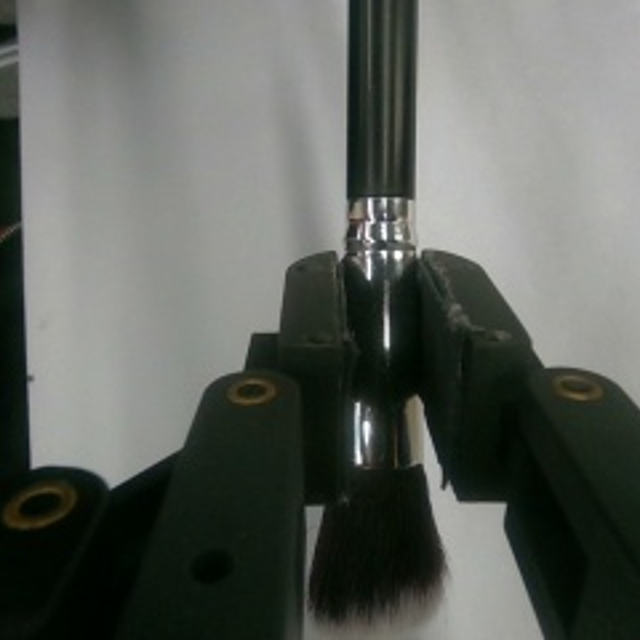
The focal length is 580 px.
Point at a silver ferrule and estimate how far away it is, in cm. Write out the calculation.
Location: (380, 260)
Opposite edges: (379, 198), (384, 467)
Span in pixels = sqrt((384 - 379)**2 + (467 - 198)**2) = 269 px
Actual span ~ 4.2 cm
Depth = focal length * actual span / span in pixels = 580 * 4.2 / 269 = 9.1 cm
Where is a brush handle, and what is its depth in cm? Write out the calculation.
Location: (390, 86)
Opposite edges: (348, 101), (414, 101)
Span in pixels = 414 - 348 = 66 px
Actual span ~ 1.0 cm
Depth = focal length * actual span / span in pixels = 580 * 1.0 / 66 = 8.8 cm
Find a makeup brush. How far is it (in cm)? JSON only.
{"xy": [380, 553], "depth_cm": 9.0}
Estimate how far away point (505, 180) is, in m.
0.20
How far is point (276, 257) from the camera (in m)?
0.20
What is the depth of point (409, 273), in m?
0.09
